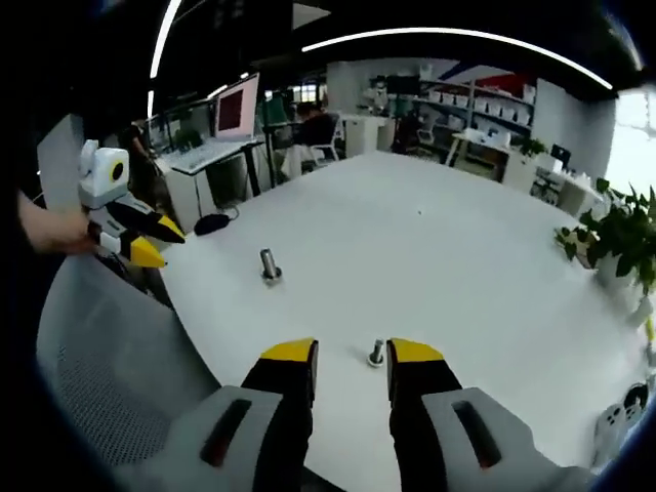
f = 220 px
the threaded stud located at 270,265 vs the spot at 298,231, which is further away The spot at 298,231
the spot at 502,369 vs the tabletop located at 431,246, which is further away The tabletop located at 431,246
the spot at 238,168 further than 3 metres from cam No
